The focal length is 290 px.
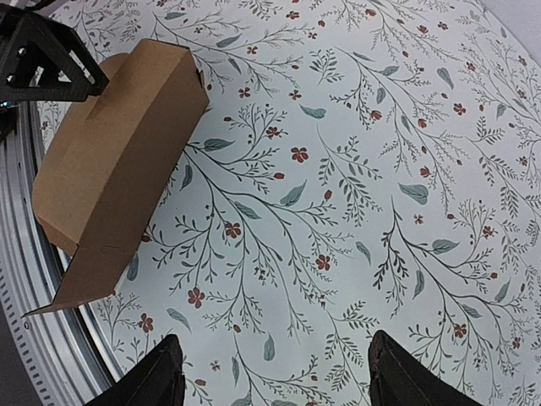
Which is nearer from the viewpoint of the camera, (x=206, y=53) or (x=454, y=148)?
(x=454, y=148)

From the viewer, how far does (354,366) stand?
0.230 m

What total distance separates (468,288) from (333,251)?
14.9cm

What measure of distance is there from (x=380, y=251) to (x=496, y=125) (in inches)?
8.65

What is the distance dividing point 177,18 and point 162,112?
8.73 inches

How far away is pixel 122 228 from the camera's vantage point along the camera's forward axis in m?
0.228

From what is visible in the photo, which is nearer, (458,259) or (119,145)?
(119,145)

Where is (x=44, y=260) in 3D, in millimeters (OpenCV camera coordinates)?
(-281, 72, 274)

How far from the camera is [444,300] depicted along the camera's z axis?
0.235 m

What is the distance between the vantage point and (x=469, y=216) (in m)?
0.249

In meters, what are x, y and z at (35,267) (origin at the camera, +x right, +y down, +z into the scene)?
(-0.299, 0.084, 0.273)

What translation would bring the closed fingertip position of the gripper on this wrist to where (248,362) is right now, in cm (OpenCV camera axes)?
(-2.2, 9.6, 14.5)

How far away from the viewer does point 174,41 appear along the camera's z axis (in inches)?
12.68

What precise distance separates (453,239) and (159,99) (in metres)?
0.295

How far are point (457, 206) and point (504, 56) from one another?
26.4cm

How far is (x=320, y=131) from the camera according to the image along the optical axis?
279mm

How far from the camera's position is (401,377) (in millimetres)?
64

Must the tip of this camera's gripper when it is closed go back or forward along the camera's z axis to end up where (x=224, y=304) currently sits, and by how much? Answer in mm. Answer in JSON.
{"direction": "forward", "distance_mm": 158}

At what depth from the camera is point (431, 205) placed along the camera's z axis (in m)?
0.255

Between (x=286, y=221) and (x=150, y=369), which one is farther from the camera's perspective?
(x=286, y=221)

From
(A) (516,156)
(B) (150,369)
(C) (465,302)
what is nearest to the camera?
(B) (150,369)

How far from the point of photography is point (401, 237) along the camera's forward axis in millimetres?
252

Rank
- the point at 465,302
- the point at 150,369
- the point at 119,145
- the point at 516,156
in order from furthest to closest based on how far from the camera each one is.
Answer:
the point at 516,156 → the point at 465,302 → the point at 119,145 → the point at 150,369

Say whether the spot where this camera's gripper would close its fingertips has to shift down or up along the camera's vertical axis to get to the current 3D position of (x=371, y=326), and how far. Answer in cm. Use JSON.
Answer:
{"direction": "down", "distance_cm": 6.1}

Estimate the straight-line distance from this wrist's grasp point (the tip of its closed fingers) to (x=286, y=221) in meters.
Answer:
0.174

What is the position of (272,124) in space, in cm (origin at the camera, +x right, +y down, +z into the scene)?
(0.1, -7.7, 28.4)

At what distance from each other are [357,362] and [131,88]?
0.306 meters
